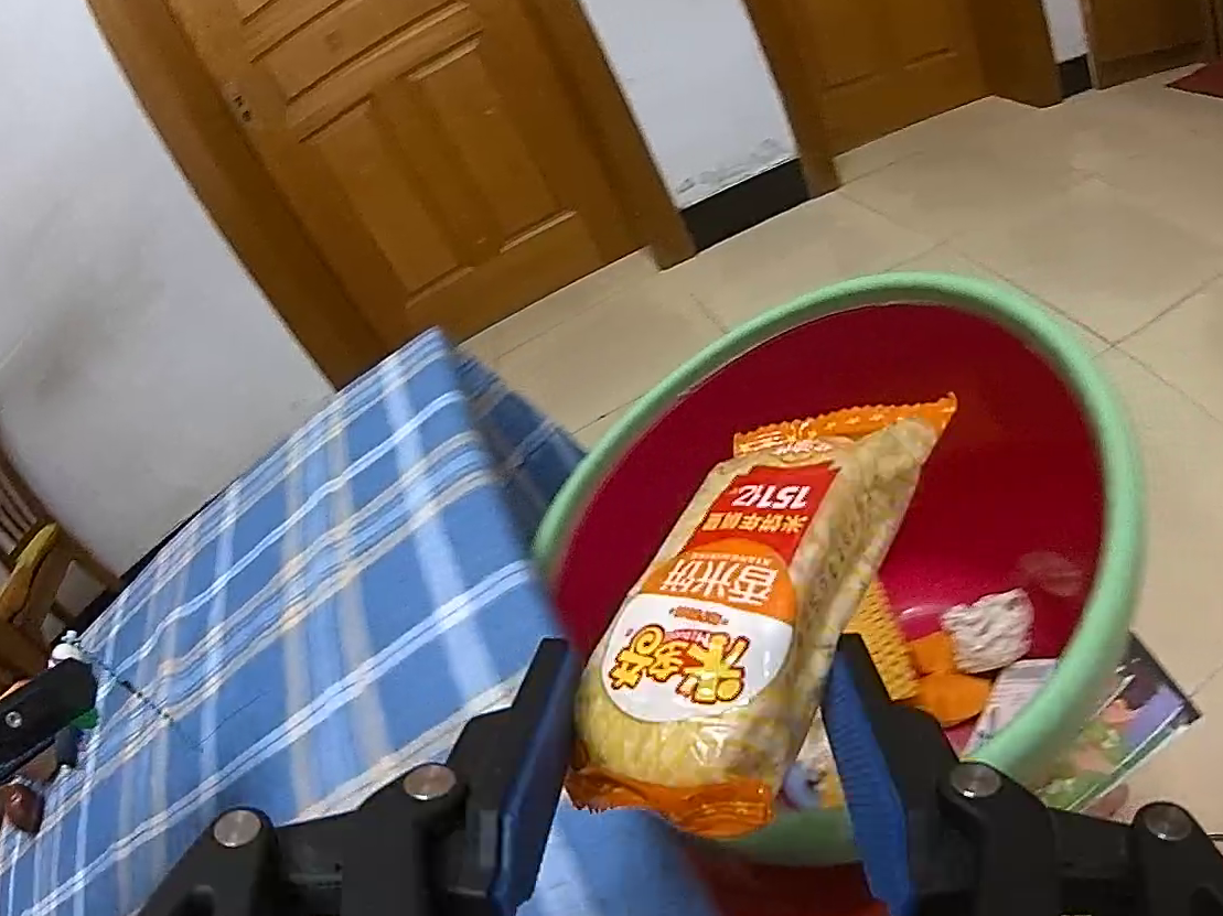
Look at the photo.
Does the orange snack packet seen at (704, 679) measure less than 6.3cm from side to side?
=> yes
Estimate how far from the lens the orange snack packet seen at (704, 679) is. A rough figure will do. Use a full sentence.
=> Along the camera's viewing axis, the orange snack packet seen at (704, 679) is 10cm out.
